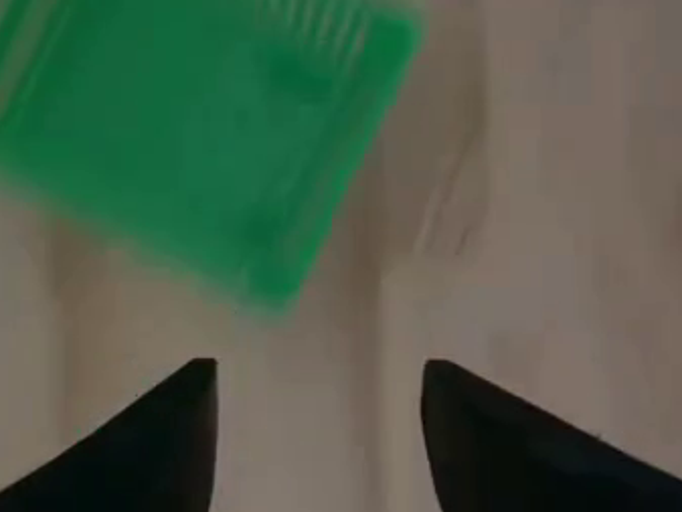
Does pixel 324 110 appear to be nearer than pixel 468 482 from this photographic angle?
No

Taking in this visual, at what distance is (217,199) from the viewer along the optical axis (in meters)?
0.272

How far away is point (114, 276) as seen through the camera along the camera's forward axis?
267 millimetres

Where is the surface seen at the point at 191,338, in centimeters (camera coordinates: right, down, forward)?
(-6.3, 3.5, 27.0)

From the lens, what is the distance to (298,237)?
10.87 inches

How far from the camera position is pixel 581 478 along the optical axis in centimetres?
6.9

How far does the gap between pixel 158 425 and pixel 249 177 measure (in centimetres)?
20.6

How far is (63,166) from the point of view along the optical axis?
0.869 feet

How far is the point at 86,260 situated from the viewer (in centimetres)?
26.5

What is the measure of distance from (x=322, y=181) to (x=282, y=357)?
0.249 ft

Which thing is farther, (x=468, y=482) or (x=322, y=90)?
(x=322, y=90)

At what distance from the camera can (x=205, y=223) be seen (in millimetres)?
272

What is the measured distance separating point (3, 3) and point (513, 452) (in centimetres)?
27.6

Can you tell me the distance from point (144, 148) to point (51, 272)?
6.5 centimetres

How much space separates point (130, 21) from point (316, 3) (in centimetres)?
7.8

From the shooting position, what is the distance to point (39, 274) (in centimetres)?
26.3

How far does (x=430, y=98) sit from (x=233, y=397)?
15.1cm

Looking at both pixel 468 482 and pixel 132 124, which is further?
pixel 132 124

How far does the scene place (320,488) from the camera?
0.276 meters

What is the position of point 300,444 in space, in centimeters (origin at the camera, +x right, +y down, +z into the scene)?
(-1.8, 8.0, 27.5)

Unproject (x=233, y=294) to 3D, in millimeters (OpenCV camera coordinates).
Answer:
(-46, 16, 273)
